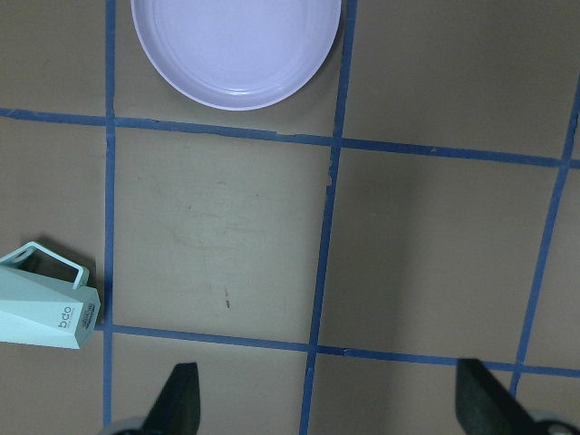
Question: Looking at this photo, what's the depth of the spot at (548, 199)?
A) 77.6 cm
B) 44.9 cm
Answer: B

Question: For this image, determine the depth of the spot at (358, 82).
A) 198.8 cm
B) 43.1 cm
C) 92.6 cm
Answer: B

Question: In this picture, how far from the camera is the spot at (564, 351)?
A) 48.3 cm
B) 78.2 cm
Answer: A

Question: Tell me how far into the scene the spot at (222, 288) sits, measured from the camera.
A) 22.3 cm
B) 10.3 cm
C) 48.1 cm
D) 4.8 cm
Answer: C

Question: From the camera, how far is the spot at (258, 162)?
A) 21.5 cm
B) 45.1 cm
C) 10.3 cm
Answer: B

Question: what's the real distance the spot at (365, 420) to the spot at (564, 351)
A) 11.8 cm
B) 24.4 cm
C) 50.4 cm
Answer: B

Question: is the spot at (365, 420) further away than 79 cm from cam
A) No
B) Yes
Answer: A

